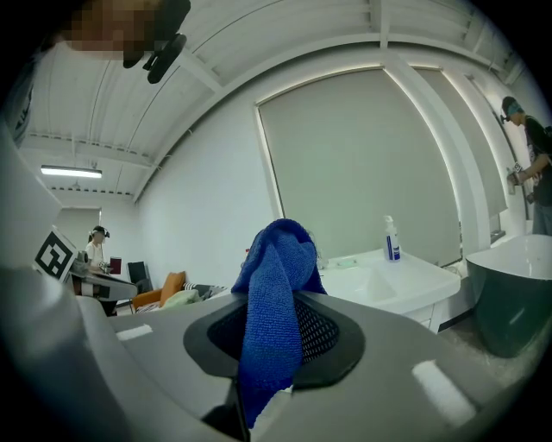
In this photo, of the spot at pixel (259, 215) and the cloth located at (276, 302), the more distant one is the spot at pixel (259, 215).
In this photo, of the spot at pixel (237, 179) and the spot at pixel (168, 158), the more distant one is the spot at pixel (168, 158).
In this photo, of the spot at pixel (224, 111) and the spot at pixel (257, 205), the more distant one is the spot at pixel (224, 111).
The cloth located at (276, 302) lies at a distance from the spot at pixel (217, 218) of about 1.266 meters.
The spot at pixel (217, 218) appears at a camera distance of 1.199 meters.
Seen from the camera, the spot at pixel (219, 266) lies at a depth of 1.192 meters.
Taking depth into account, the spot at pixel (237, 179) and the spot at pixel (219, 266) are 0.853 meters apart.
